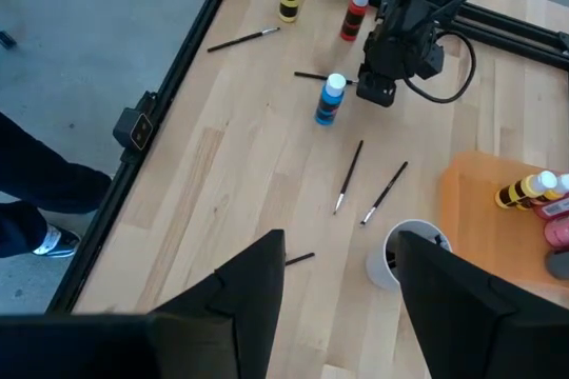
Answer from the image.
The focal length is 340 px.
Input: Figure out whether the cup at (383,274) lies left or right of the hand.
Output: right
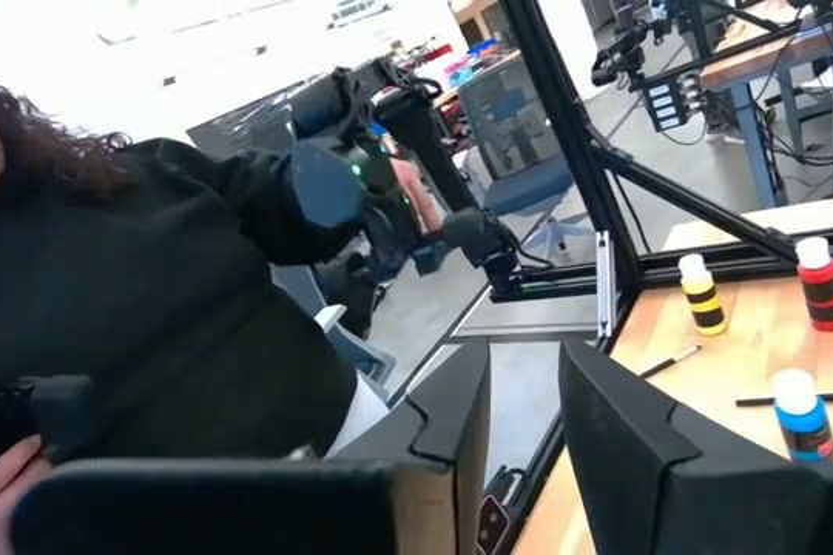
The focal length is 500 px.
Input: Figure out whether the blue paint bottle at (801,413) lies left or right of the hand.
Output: right
